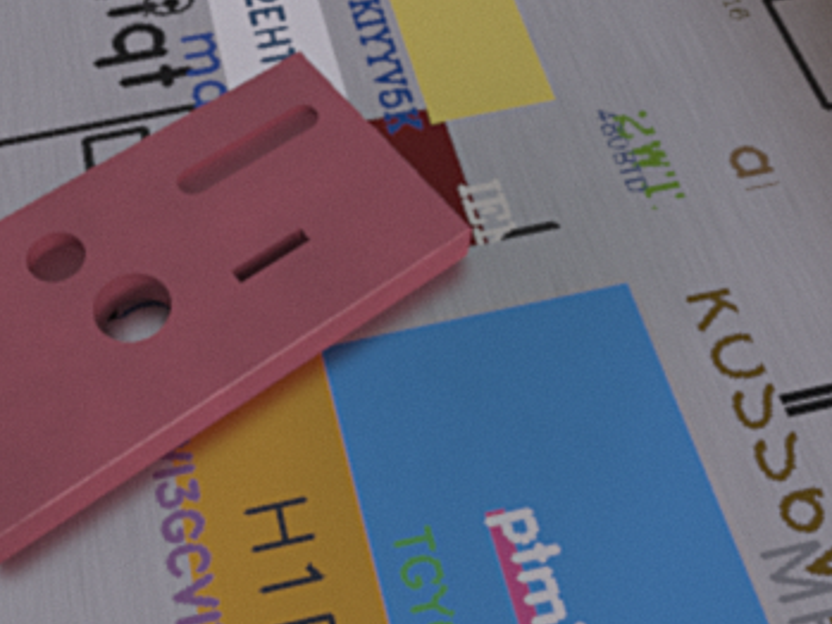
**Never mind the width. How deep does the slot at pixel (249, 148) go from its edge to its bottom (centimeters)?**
0.3

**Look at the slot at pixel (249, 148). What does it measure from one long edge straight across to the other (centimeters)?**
1.1

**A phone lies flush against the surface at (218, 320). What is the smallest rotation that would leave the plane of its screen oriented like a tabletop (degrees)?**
0

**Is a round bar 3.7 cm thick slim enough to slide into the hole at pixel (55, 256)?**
no

